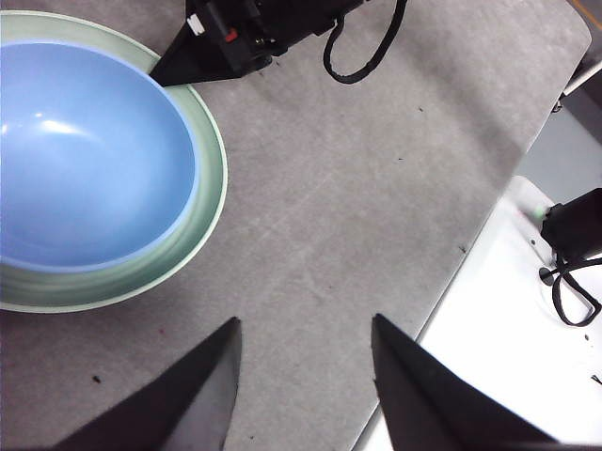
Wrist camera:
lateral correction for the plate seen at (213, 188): left
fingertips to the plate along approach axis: 17.8 cm
